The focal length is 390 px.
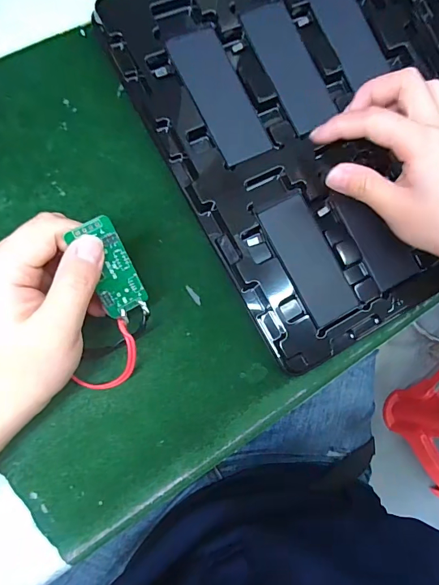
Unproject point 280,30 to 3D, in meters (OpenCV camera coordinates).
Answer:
(0.047, -0.187, 0.314)

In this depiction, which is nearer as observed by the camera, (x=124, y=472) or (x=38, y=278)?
(x=38, y=278)

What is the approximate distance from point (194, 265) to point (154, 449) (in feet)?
0.427

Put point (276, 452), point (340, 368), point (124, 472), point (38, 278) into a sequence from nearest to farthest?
point (38, 278) < point (124, 472) < point (340, 368) < point (276, 452)

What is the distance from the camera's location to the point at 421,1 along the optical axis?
12.67 inches

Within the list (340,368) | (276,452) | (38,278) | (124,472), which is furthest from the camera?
(276,452)

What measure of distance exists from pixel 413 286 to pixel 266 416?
15.2 cm

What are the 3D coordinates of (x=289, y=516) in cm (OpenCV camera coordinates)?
(5.9, 19.0, 30.4)

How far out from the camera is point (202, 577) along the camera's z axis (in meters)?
0.260

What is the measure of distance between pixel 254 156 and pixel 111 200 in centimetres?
10.4

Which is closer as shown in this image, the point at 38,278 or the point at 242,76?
the point at 38,278

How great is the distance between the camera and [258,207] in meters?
0.287

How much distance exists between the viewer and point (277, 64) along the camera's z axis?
308 millimetres

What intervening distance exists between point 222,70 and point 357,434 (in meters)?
0.435

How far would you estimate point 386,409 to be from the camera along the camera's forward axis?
1.042 meters

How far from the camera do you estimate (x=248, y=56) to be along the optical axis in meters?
0.308

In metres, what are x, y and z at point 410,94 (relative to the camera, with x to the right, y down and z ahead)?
(0.120, -0.120, 0.252)

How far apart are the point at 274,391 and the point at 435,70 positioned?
0.280 m

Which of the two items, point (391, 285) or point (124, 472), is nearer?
point (124, 472)

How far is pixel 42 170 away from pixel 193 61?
0.126m

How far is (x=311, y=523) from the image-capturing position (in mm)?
282

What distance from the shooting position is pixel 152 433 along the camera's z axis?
26.0 centimetres

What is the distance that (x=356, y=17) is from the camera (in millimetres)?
324
